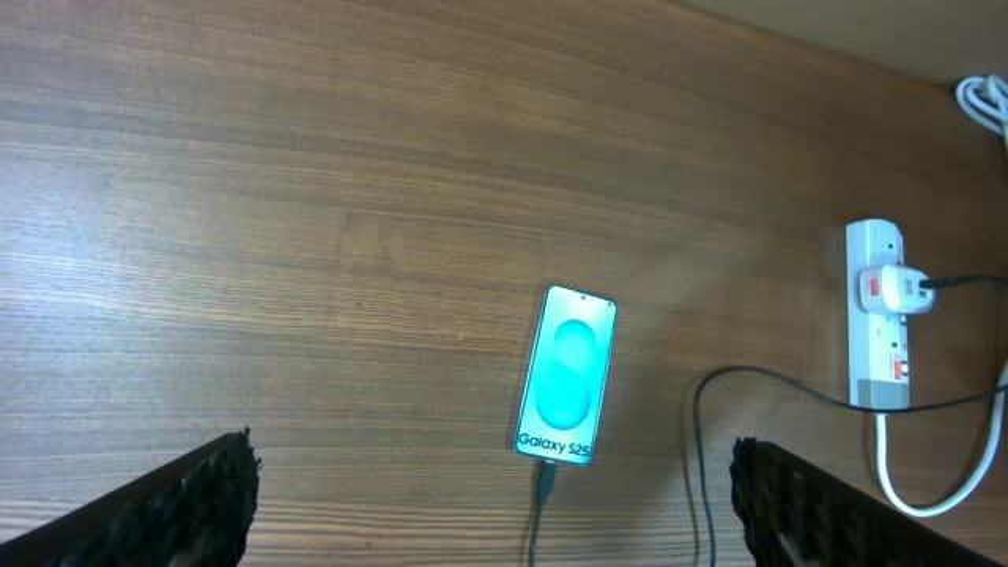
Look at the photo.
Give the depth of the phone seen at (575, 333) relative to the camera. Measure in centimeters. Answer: About 44.8 cm
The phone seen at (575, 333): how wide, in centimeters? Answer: About 6.9 cm
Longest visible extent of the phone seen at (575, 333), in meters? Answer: About 0.145 m
